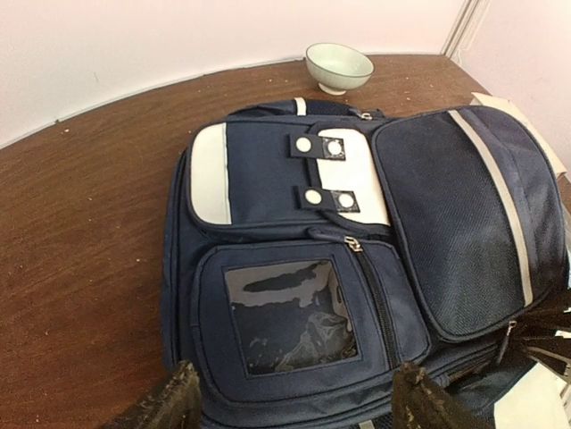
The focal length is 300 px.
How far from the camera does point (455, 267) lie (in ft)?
0.725

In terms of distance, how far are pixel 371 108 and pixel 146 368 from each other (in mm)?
477

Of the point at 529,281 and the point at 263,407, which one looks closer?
the point at 263,407

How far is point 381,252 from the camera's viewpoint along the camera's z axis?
0.244 meters

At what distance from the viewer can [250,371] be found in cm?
17.4

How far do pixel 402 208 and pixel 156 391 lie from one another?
0.793ft

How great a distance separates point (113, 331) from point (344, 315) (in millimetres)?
212

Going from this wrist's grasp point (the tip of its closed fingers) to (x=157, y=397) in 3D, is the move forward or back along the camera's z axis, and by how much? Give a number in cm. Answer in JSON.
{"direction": "back", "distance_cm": 2.6}

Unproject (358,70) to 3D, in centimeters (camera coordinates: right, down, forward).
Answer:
(10.9, -25.6, 45.1)

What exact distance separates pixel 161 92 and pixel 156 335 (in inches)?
14.56

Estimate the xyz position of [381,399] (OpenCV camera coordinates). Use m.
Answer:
(0.065, 0.128, 0.188)

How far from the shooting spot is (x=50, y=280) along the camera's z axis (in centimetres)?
24.8

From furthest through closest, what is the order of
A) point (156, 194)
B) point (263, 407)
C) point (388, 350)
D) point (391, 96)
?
1. point (391, 96)
2. point (156, 194)
3. point (388, 350)
4. point (263, 407)

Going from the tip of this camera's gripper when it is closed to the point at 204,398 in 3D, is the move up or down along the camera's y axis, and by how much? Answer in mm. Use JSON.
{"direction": "down", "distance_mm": 62}

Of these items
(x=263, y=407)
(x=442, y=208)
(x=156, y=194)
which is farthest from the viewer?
(x=156, y=194)

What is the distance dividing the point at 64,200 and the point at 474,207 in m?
0.446

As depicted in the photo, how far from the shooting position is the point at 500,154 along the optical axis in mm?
234

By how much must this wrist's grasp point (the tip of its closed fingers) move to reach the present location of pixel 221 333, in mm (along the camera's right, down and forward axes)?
(-48, 19, 92)

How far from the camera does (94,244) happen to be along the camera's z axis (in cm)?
27.8

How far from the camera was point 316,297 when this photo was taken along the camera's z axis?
0.689 ft

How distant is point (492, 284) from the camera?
0.692 ft

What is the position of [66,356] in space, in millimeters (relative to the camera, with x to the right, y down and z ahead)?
(-219, 127, 214)

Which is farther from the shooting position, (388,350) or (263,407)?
(388,350)

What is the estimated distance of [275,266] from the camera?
0.219 metres

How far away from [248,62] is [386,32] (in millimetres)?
339

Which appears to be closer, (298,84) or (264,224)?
(264,224)

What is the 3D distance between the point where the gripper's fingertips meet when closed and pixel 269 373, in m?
0.094
